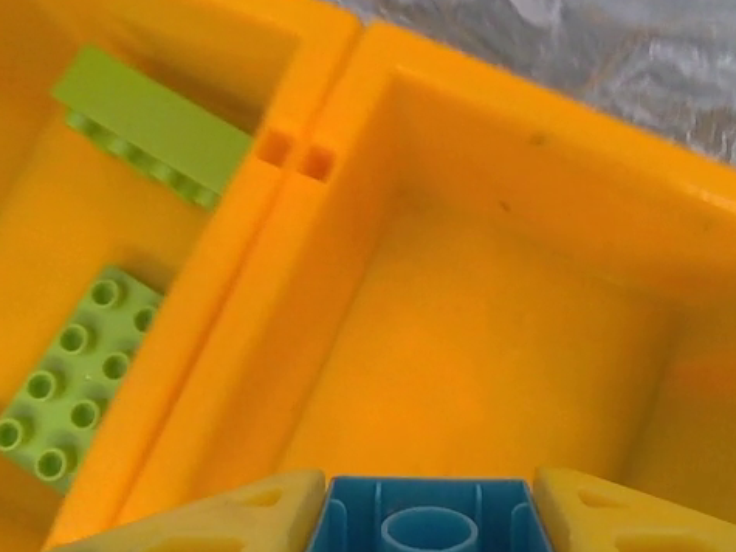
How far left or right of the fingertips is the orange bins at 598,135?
Should be 3.5cm right.
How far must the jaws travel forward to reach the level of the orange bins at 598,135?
5.7cm more.
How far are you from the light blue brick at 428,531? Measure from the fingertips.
About 1.0cm from the light blue brick at 428,531.
